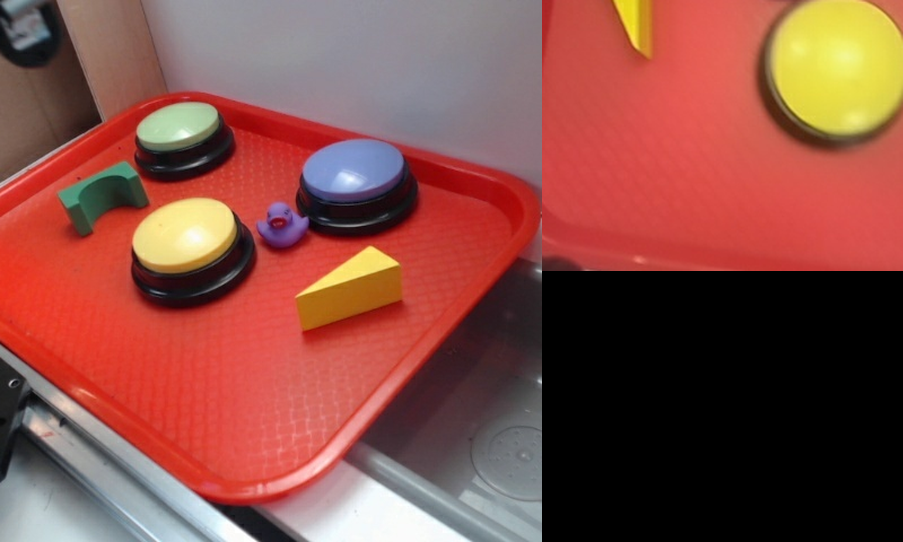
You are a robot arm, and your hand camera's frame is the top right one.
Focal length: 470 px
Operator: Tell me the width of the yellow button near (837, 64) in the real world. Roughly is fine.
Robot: 8 centimetres
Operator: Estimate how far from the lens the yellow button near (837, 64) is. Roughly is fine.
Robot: 24 centimetres
